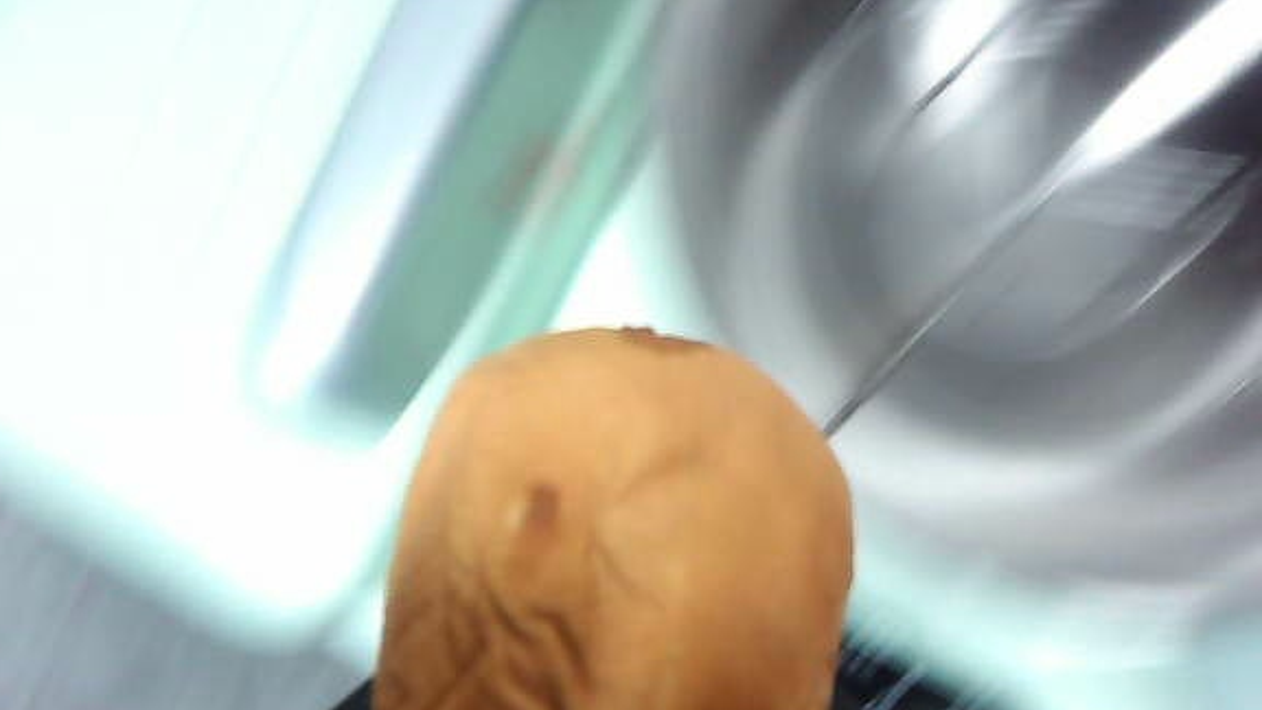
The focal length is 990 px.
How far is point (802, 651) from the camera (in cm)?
8.7
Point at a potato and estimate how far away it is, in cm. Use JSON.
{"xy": [612, 667], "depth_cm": 8.3}
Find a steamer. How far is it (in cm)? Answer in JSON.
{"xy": [1000, 253], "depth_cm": 22.5}
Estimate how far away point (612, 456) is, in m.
0.088
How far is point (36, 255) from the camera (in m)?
0.240
